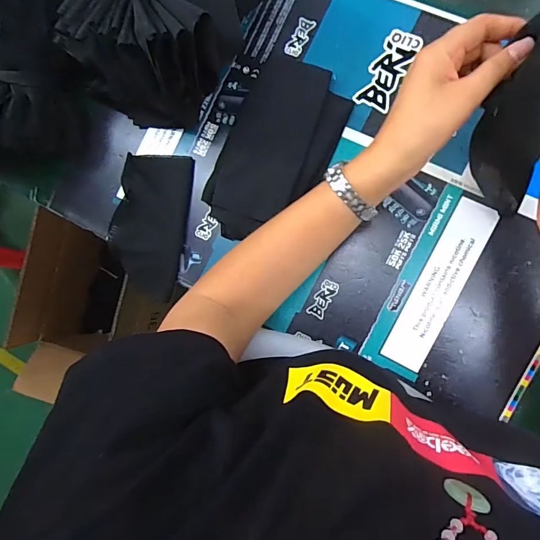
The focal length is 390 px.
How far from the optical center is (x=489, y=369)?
0.39 metres

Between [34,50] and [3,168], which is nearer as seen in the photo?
[34,50]

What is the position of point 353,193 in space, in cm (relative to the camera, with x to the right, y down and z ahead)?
(6.8, -6.3, 32.1)

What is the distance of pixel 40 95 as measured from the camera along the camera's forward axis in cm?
38.9

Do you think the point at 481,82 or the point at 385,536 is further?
the point at 481,82

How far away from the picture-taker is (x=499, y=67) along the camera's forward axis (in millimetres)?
287

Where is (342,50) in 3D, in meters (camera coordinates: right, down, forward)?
(0.078, -0.236, 0.418)

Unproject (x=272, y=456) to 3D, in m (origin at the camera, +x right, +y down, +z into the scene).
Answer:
(0.001, 0.093, 0.197)

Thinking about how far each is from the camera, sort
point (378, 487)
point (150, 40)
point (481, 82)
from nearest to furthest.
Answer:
point (378, 487)
point (481, 82)
point (150, 40)

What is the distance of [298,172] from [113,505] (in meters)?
0.33

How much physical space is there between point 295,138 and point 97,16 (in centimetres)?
20.3

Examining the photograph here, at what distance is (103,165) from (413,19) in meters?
0.38

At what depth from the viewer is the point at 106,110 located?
448 millimetres

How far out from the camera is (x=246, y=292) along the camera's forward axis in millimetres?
348

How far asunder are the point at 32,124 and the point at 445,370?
0.49m

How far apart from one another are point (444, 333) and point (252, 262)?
211mm

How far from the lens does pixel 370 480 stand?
0.19m

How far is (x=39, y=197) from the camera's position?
465 millimetres

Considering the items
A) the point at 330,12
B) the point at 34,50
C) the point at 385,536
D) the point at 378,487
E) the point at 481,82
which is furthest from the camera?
the point at 330,12

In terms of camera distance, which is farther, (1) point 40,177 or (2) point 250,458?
(1) point 40,177

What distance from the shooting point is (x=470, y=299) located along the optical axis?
1.299ft

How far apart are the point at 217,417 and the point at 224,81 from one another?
0.37 meters

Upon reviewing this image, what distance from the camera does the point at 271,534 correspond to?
16.4cm
